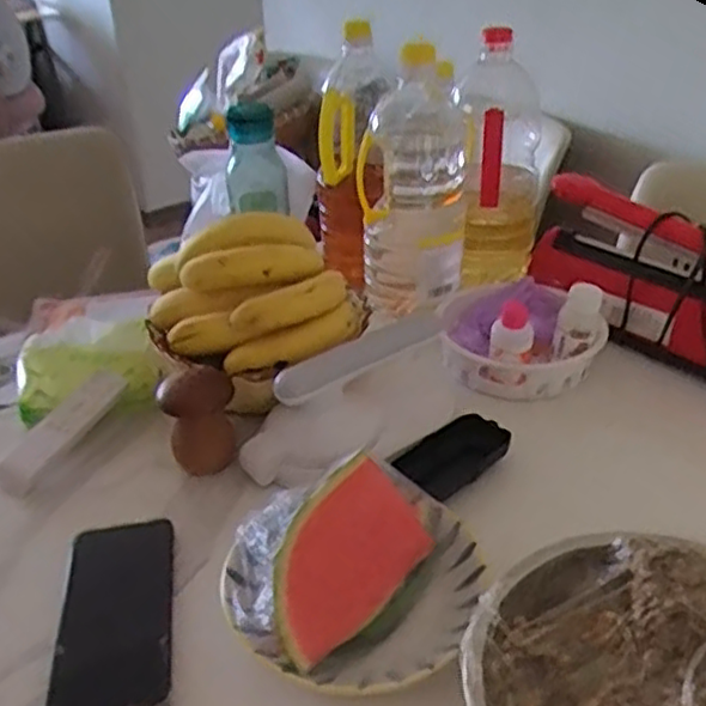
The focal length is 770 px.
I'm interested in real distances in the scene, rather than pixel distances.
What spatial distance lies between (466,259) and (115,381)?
1.316 ft

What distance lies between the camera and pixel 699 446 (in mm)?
654

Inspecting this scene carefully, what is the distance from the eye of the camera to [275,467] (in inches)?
24.33

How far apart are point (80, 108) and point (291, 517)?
186.5cm

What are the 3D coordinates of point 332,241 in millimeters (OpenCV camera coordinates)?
(-24, -127, 871)

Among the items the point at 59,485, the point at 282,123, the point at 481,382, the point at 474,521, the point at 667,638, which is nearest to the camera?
the point at 667,638

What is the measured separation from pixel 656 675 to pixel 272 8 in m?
1.389

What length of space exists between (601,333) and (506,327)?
0.098m

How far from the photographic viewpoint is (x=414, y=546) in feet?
1.637

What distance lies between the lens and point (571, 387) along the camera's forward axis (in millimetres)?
714

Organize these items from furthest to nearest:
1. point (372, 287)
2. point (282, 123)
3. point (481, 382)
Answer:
point (282, 123), point (372, 287), point (481, 382)

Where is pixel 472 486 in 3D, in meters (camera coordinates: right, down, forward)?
(0.093, 0.105, 0.607)

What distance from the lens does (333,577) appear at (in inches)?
19.07

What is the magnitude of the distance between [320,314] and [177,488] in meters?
0.186

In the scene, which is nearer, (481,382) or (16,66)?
(481,382)

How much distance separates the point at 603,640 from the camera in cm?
44.1

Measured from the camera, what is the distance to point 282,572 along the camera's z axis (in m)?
0.489

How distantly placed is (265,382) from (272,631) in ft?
0.713

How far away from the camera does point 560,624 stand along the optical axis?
45.1cm

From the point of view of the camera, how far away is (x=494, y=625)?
1.450 ft

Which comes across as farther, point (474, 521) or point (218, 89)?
point (218, 89)

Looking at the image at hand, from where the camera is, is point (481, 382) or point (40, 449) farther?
point (481, 382)

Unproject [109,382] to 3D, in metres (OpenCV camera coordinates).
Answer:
(-0.217, 0.026, 0.684)
